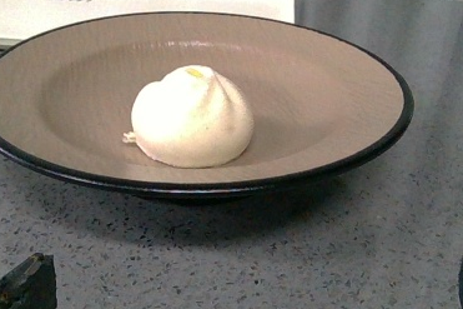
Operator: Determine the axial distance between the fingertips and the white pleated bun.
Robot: The white pleated bun: 4.7 inches.
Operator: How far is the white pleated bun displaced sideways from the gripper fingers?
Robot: That's 0.6 inches left.
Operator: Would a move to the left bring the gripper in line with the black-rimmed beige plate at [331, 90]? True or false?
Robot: False
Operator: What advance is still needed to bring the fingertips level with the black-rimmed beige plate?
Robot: Roughly 7.3 inches ahead of the tips.
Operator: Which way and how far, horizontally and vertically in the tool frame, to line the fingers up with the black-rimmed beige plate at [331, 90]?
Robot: The gripper should go 2.4 inches right and 1.5 inches down.
